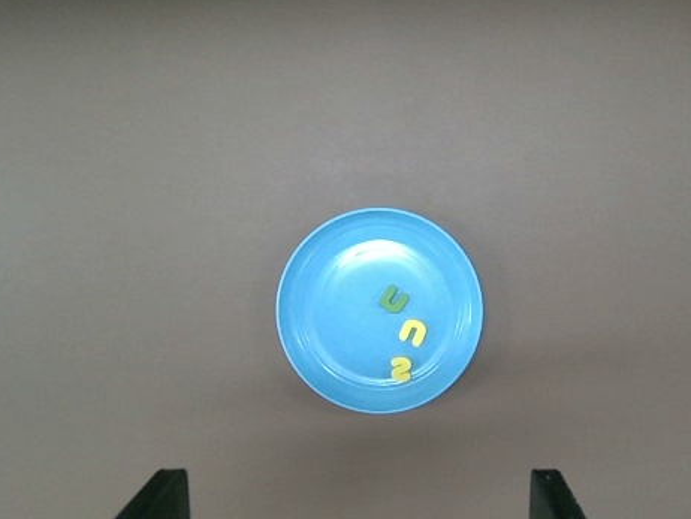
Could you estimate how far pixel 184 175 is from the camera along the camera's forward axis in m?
0.595

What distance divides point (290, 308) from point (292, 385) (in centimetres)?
8.0

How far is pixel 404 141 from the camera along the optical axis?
22.62 inches

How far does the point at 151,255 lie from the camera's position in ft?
1.966

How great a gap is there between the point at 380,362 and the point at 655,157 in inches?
13.49

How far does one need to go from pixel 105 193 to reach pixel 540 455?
0.510 m

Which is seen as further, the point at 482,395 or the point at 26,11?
the point at 26,11

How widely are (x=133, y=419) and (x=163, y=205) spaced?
21.8 cm

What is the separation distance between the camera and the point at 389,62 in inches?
22.64

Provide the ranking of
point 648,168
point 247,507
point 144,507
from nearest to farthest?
point 144,507
point 648,168
point 247,507

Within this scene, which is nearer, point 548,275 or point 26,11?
point 548,275

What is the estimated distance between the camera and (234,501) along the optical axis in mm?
595

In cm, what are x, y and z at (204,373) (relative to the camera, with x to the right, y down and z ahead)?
(-14.1, 11.4, 59.6)

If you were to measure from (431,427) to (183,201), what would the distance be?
33.6 cm

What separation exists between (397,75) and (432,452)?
1.243ft

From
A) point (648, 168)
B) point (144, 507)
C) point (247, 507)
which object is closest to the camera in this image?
point (144, 507)

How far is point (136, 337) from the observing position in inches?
23.69

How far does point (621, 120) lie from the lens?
555 mm

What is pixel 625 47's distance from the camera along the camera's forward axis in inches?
21.80

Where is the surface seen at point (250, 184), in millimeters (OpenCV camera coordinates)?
(-93, -75, 589)

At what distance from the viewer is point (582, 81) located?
558mm

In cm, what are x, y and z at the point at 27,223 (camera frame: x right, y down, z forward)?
(-31.8, -3.6, 61.1)
